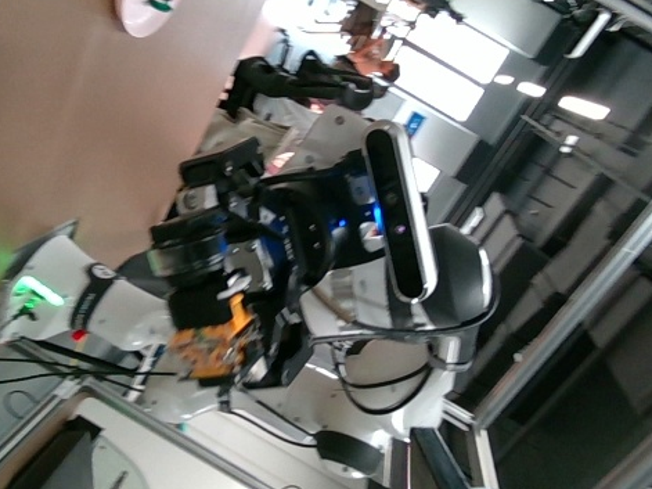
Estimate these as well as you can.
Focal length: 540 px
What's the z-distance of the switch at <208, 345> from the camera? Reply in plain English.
Measured from the camera, the switch at <208, 345> is 26.6 centimeters away.
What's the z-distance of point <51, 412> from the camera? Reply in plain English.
Measured from the camera, point <51, 412> is 153.7 centimeters away.
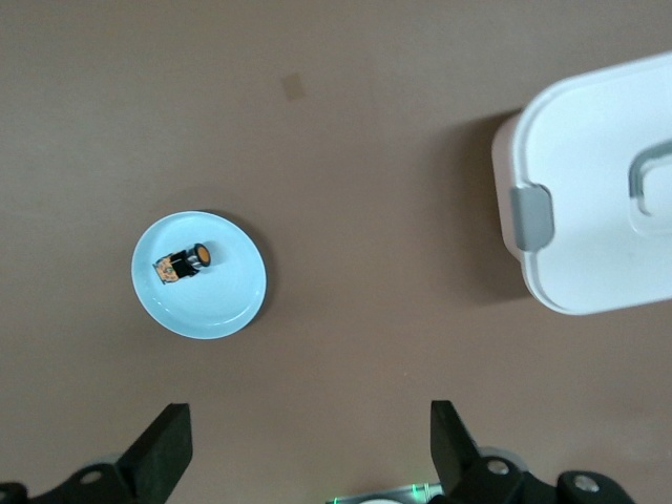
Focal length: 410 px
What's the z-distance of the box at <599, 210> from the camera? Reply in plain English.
Measured from the camera, the box at <599, 210> is 39.5 centimeters away.
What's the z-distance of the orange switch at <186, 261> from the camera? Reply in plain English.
Measured from the camera, the orange switch at <186, 261> is 54.1 centimeters away.
